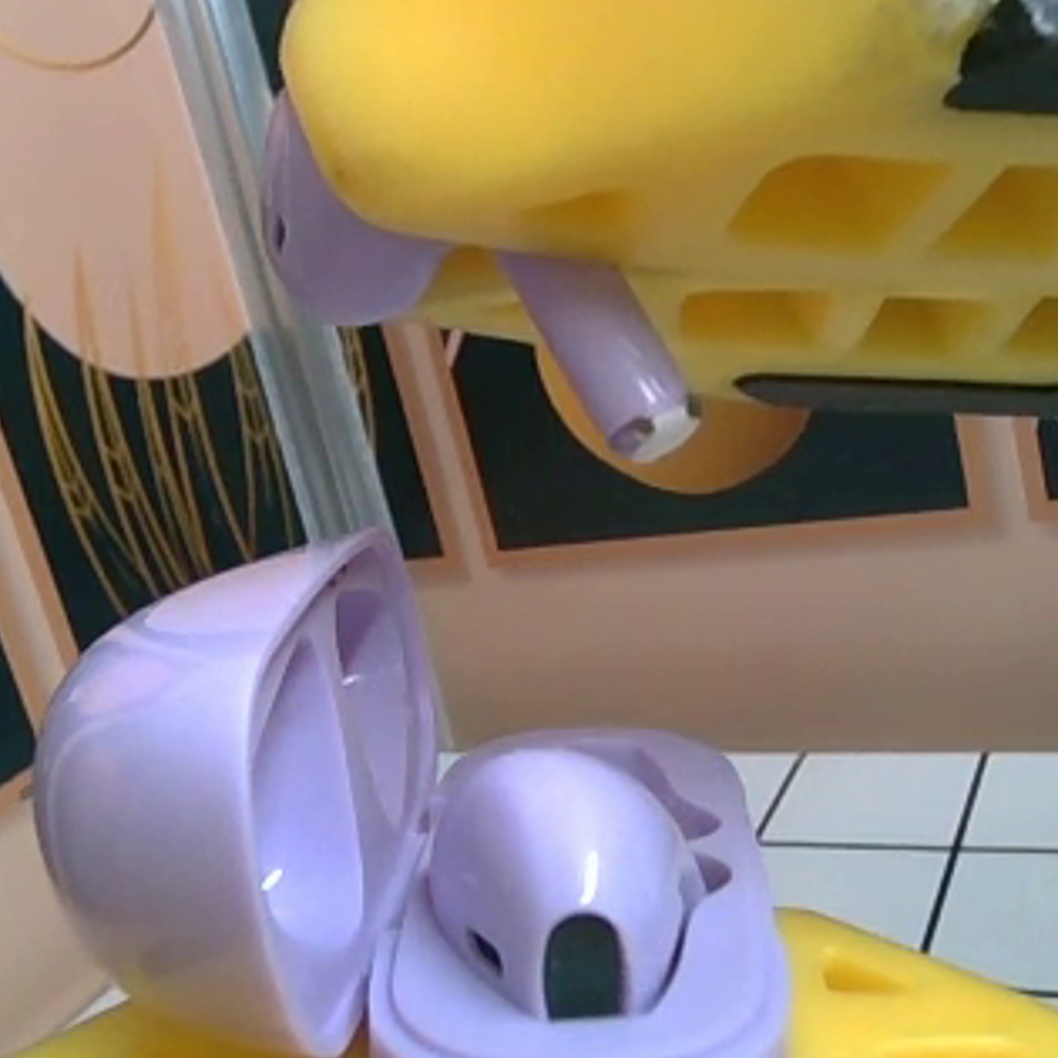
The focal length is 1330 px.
Suppose a fan blew on the lid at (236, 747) from the side that faces away from the centre of the picture. Which way would it get pushed, right or left?
a. left b. right
Answer: b. right
Should a rope on the lid be pulled rightwards to centre it in the frame?
a. no b. yes
Answer: b. yes
